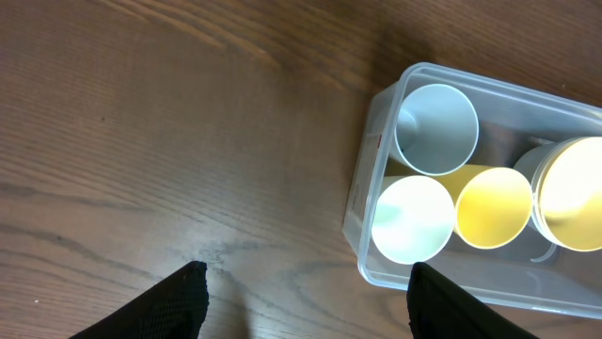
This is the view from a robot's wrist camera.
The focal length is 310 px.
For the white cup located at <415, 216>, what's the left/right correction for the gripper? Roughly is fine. 96 mm to the right
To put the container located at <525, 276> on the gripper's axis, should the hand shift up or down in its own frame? down
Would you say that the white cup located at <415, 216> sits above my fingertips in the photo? yes
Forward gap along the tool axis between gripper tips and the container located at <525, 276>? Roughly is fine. 209 mm
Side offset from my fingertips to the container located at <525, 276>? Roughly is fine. 273 mm to the right
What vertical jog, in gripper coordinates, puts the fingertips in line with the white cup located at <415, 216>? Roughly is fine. 81 mm down
